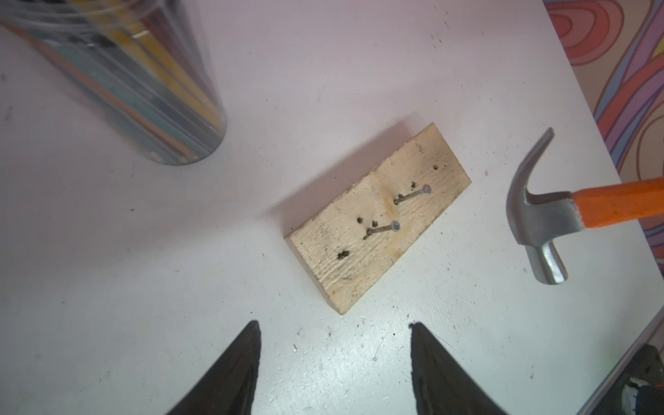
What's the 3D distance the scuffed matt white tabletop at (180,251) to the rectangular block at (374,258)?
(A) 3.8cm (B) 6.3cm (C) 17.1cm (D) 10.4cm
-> (C) 17.1cm
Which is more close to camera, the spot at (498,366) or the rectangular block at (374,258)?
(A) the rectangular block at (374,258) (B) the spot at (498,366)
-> (A) the rectangular block at (374,258)
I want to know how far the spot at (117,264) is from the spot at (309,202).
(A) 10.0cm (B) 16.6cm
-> (B) 16.6cm
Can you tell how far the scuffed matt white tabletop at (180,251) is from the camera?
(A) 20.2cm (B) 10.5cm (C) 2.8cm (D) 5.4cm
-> (A) 20.2cm
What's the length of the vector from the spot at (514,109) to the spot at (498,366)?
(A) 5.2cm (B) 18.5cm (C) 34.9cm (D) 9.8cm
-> (C) 34.9cm
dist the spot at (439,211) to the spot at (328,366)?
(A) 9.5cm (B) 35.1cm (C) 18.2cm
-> (C) 18.2cm
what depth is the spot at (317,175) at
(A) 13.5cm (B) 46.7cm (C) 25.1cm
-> (C) 25.1cm
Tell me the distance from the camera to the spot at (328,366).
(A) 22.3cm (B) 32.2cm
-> (A) 22.3cm
